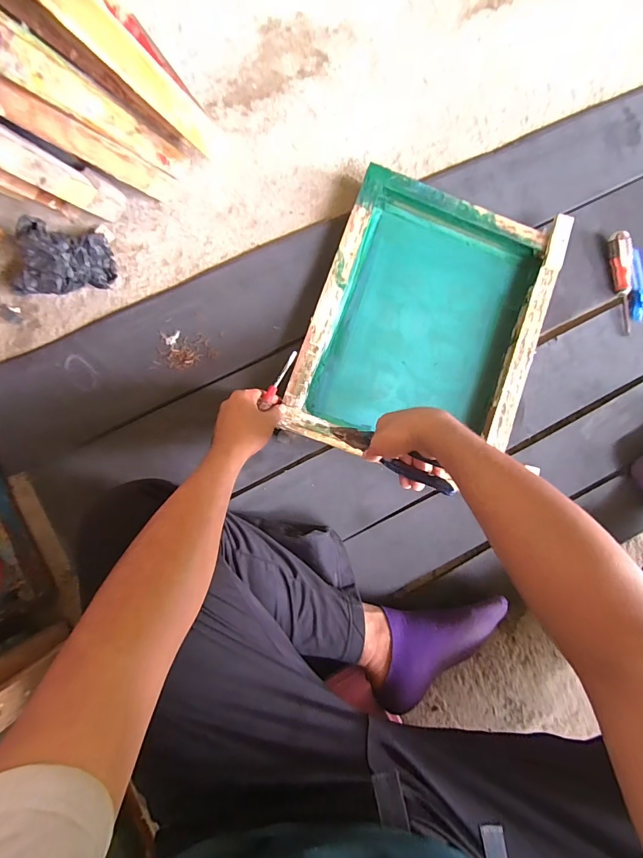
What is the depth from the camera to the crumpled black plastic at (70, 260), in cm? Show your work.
Edges: (11, 276), (117, 276)
Actual size across the line of sight ≈ 15.9 cm
Size in pixels = 117 - 11 = 106 px
Focal length ≈ 380 px
Distance = focal length · actual size / size in pixels = 380 · 15.9 / 106 = 57.0 cm
